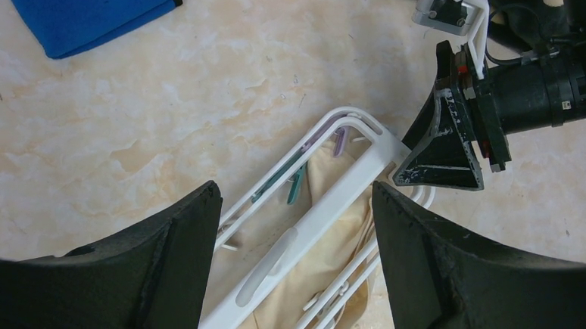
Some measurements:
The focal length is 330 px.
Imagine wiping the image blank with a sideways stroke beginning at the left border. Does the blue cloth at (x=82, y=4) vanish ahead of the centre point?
yes
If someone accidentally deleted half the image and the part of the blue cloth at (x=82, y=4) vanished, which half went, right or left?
left
